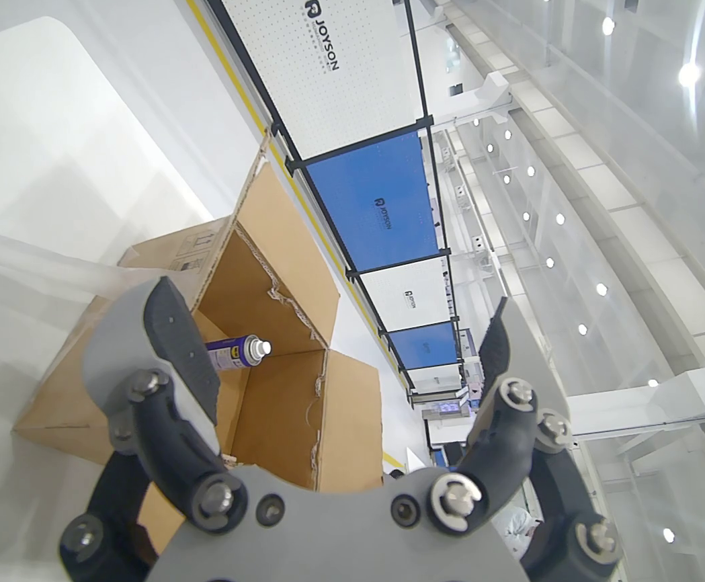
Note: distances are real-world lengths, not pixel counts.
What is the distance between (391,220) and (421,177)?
1.686 ft

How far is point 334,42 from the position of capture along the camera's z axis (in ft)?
6.30

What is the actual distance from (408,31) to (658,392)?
5449 millimetres

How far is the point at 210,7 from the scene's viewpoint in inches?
69.98

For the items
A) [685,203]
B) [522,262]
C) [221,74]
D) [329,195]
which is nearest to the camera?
[221,74]

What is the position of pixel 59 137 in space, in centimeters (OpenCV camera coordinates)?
(-33.4, -17.5, 33.0)

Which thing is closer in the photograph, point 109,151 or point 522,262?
point 109,151

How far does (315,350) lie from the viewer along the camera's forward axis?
0.57 metres

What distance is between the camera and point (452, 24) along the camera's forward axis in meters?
6.93

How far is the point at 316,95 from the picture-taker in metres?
2.17

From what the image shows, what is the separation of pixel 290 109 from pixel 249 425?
91.50 inches

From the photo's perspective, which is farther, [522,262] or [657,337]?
[522,262]

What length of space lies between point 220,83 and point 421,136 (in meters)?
1.47

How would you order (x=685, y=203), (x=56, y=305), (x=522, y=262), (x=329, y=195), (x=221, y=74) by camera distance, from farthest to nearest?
(x=522, y=262)
(x=685, y=203)
(x=329, y=195)
(x=221, y=74)
(x=56, y=305)

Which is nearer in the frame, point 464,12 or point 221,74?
point 221,74

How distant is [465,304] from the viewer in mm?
6200

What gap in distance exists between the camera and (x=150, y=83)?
127.6cm

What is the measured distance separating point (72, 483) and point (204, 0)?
249.0cm

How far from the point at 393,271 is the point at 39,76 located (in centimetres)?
350.5

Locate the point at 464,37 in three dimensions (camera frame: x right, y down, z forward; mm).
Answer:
(2451, -5539, 6773)

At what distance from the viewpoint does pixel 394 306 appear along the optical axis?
4.24 meters

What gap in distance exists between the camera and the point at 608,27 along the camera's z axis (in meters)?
4.17

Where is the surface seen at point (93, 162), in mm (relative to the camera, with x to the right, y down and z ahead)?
(-321, -159, 367)
